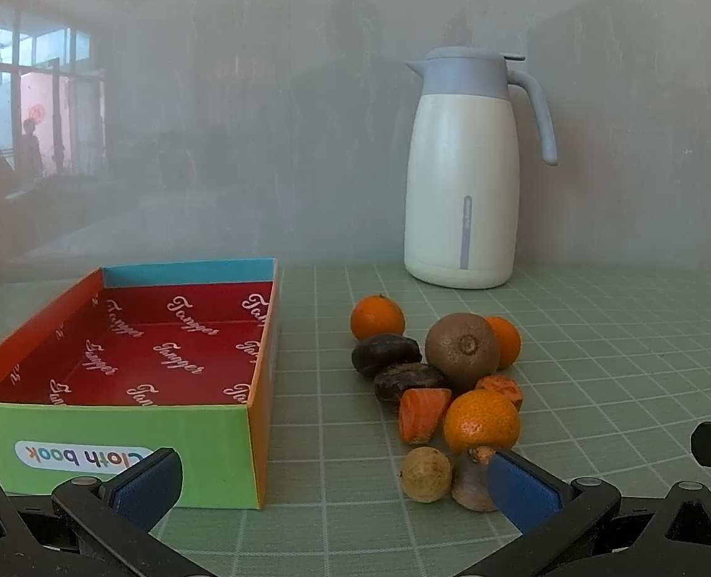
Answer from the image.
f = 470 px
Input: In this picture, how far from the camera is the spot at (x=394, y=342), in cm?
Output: Depth: 30.5 cm.
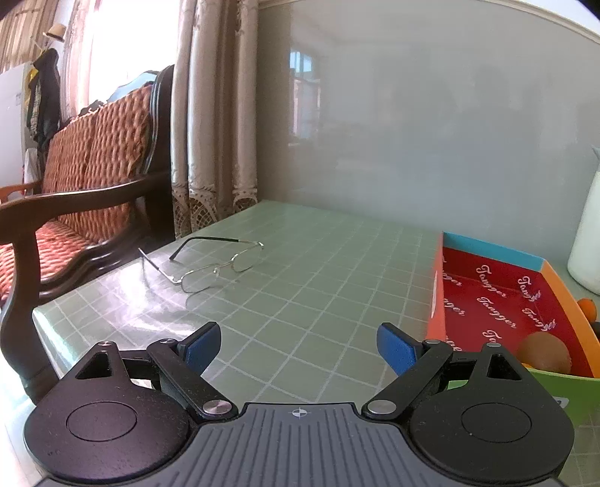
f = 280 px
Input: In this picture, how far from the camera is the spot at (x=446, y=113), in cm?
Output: Depth: 44.0 cm.
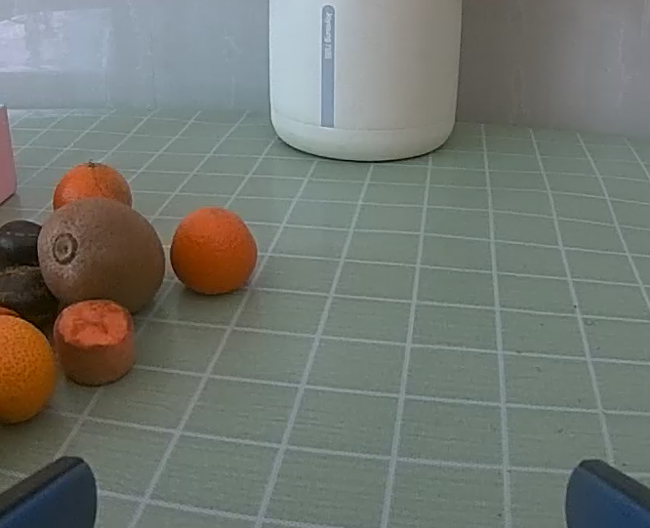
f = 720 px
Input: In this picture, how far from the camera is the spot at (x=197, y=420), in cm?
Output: Depth: 24.8 cm.
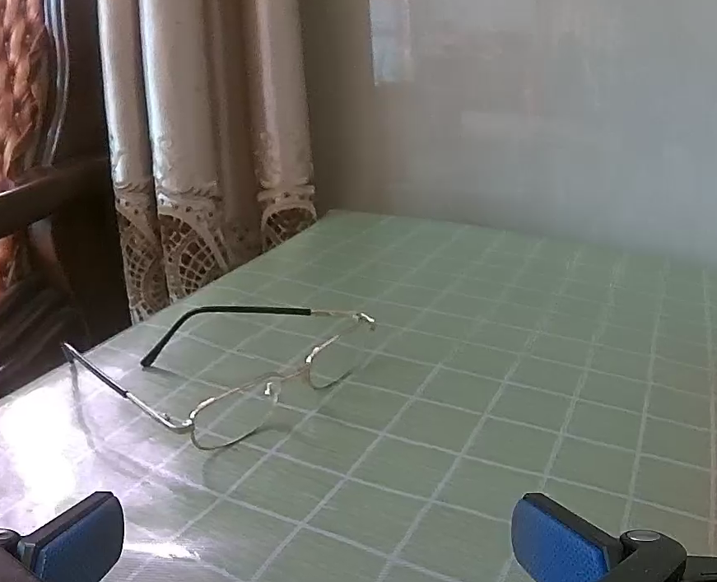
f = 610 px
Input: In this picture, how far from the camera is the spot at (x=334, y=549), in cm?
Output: Depth: 20.2 cm.
